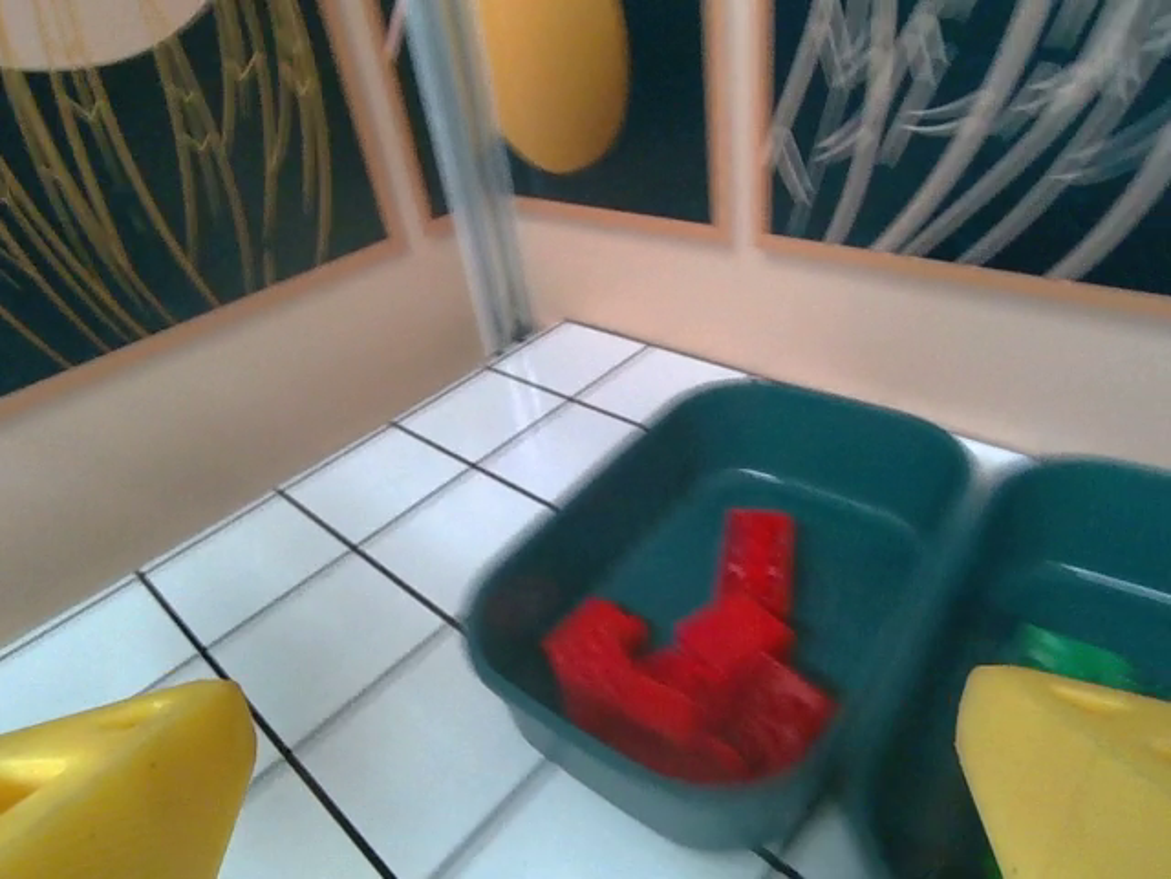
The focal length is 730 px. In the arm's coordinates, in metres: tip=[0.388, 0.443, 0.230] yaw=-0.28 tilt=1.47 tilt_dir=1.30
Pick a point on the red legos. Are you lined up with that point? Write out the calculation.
Red legos: pixel (705, 669)
Where the gripper would land if it went straight down: below the image
Offset right in the image ~ 0.026 m
Offset up in the image ~ 0.151 m
Image right, in the arm's axes = (cos(yaw), sin(yaw)) = (cos(-0.28), sin(-0.28)) = (0.961, -0.276)
Image up, in the arm's axes = (-sin(yaw), cos(yaw)) = (0.276, 0.961)
Move = offset right * image right + offset up * image up = 0.026 * (0.961, -0.276) + 0.151 * (0.276, 0.961) = (0.067, 0.138) m
Target = tip + move = (0.388, 0.443) + (0.067, 0.138) = (0.455, 0.581) m
Distance to move = sqrt(0.067**2 + 0.138**2) = 0.153 m
Lined up (within 0.02 m)? 0.153 >= 0.02, so no
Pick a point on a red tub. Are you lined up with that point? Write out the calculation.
Red tub: pixel (860, 504)
Where the gripper would land if it went straight down: below the image
Offset right in the image ~ 0.130 m
Offset up in the image ~ 0.269 m
Image right, in the arm's axes = (cos(yaw), sin(yaw)) = (cos(-0.28), sin(-0.28)) = (0.961, -0.276)
Image up, in the arm's axes = (-sin(yaw), cos(yaw)) = (0.276, 0.961)
Move = offset right * image right + offset up * image up = 0.130 * (0.961, -0.276) + 0.269 * (0.276, 0.961) = (0.199, 0.223) m
Target = tip + move = (0.388, 0.443) + (0.199, 0.223) = (0.587, 0.666) m
Distance to move = sqrt(0.199**2 + 0.223**2) = 0.299 m
Lined up (within 0.02 m)? 0.299 >= 0.02, so no
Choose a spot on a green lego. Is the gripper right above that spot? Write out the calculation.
Green lego: pixel (1071, 656)
Where the gripper would land if it went straight down: below the image
Offset right in the image ~ 0.156 m
Offset up in the image ~ 0.120 m
Image right, in the arm's axes = (cos(yaw), sin(yaw)) = (cos(-0.28), sin(-0.28)) = (0.961, -0.276)
Image up, in the arm's axes = (-sin(yaw), cos(yaw)) = (0.276, 0.961)
Move = offset right * image right + offset up * image up = 0.156 * (0.961, -0.276) + 0.120 * (0.276, 0.961) = (0.183, 0.072) m
Target = tip + move = (0.388, 0.443) + (0.183, 0.072) = (0.571, 0.515) m
Distance to move = sqrt(0.183**2 + 0.072**2) = 0.197 m
Lined up (within 0.02 m)? 0.197 >= 0.02, so no
